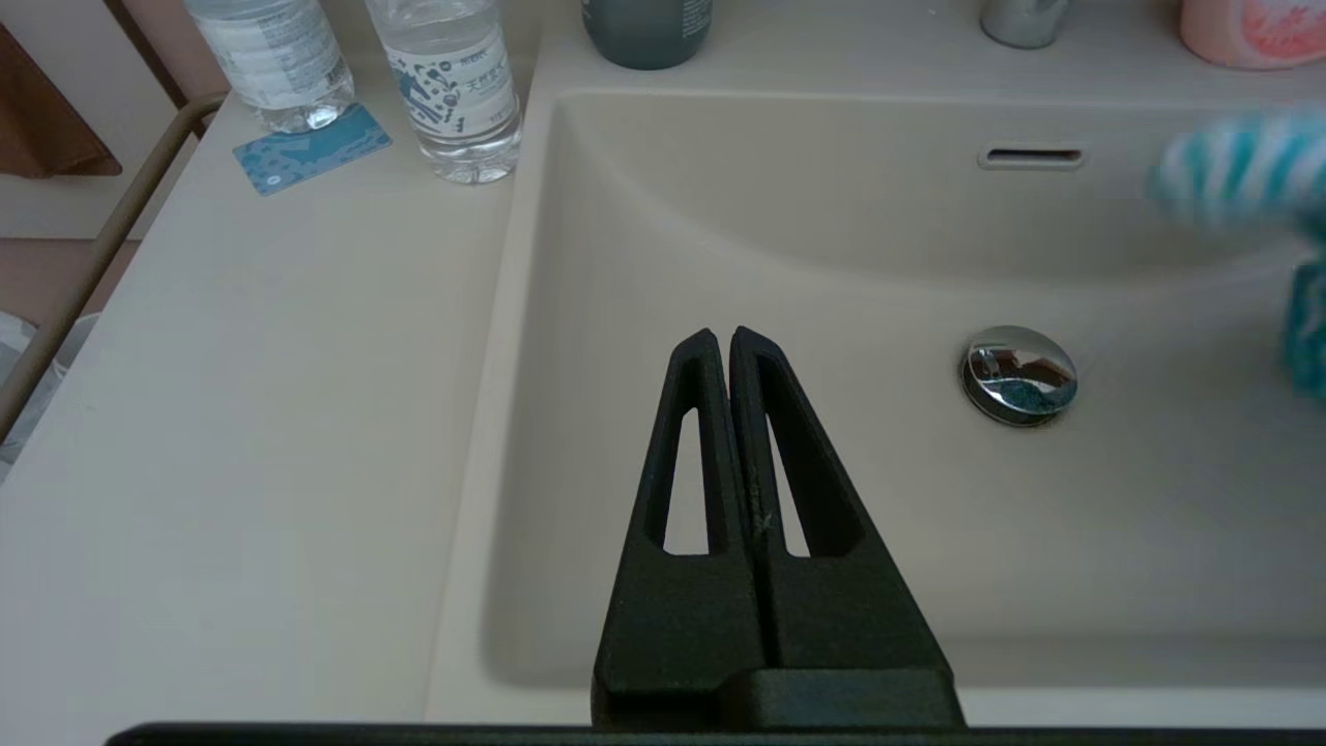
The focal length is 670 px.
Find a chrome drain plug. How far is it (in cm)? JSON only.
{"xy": [1015, 369], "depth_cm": 41.9}
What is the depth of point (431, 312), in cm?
37.0
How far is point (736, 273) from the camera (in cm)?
45.3
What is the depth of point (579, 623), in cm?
30.0
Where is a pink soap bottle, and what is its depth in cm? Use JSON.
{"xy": [1259, 34], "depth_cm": 38.0}
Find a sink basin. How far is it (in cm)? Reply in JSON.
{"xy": [1106, 545], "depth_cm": 36.5}
